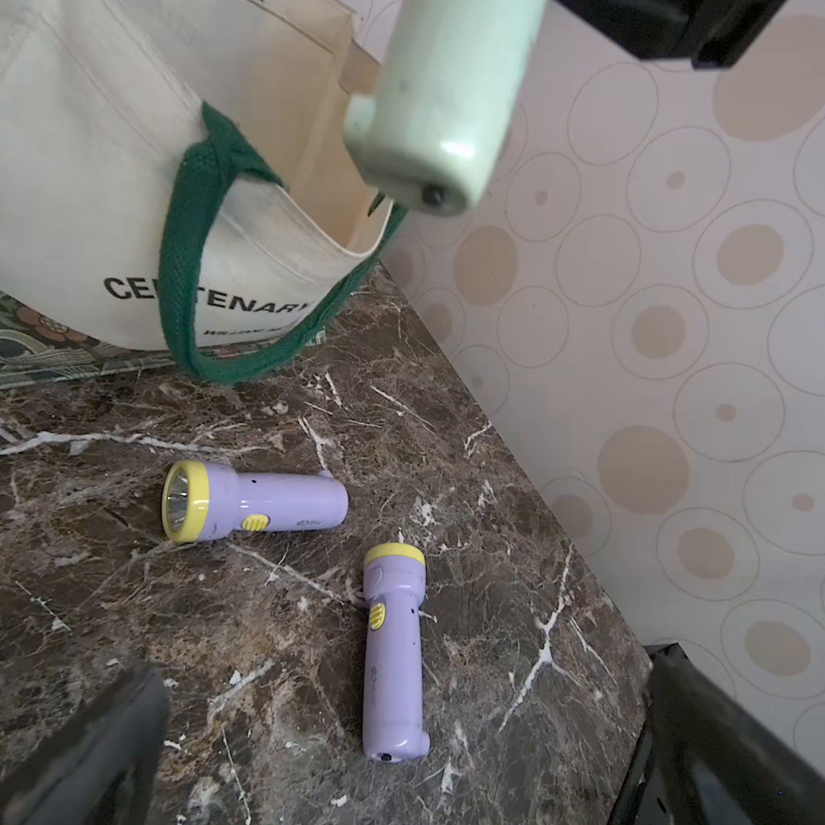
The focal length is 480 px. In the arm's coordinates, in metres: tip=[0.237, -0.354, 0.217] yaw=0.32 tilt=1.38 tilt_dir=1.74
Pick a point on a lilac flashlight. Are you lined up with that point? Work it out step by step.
Lilac flashlight: pixel (394, 564)
Where the gripper would land if it went straight down: below the picture
Gap right in the picture ≈ 0.111 m
Gap up in the picture ≈ 0.154 m
Picture right, in the arm's axes = (cos(yaw), sin(yaw)) = (cos(0.32), sin(0.32)) = (0.949, 0.315)
Picture up, in the arm's axes = (-sin(yaw), cos(yaw)) = (-0.315, 0.949)
Move = gap right · picture right + gap up · picture up = 0.111 · (0.949, 0.315) + 0.154 · (-0.315, 0.949) = (0.057, 0.181) m
Goal = tip + move = (0.237, -0.354) + (0.057, 0.181) = (0.294, -0.173) m
Length of the move = √(0.057² + 0.181²) = 0.190 m
Lined up (within 0.02 m)? 0.190 ≥ 0.02, so no
